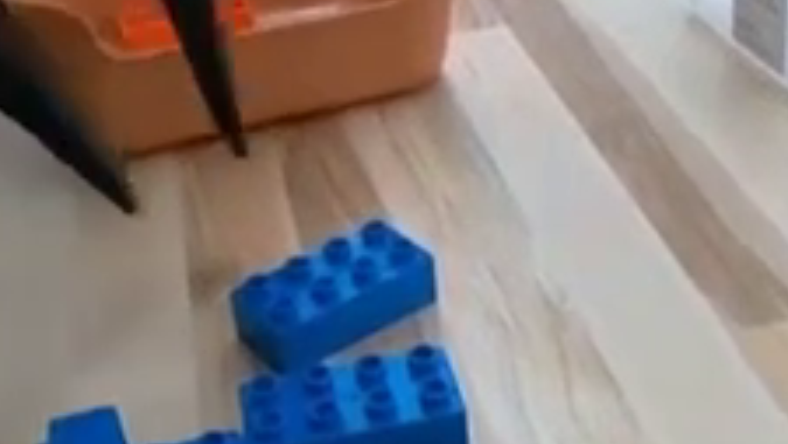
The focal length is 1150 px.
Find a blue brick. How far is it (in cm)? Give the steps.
Location: (344, 291)
Opposite edges: (244, 338), (428, 252)
Size in the image = √((428 - 244)² + (338 - 252)²) = 203 px
Actual size ≈ 6.8 cm
Distance = focal length · actual size / size in the image = 1150 · 6.8 / 203 = 38.5 cm
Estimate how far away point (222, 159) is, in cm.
50.3
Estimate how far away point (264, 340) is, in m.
0.379
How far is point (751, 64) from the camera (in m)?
0.538
